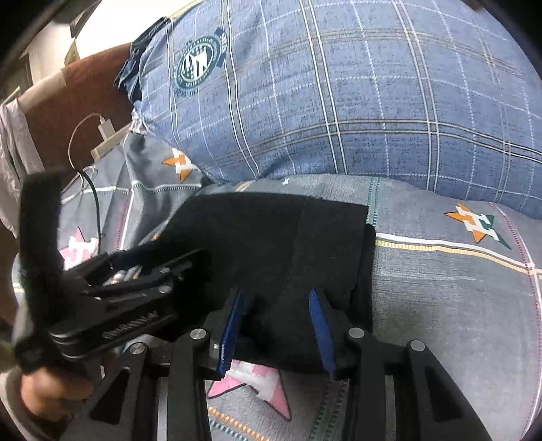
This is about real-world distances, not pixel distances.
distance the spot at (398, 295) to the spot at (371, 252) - 0.050 metres
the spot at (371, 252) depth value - 0.145 metres
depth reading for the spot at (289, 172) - 0.348 metres
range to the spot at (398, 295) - 0.151 metres
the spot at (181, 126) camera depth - 0.362 metres
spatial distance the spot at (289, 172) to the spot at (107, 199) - 0.340 metres
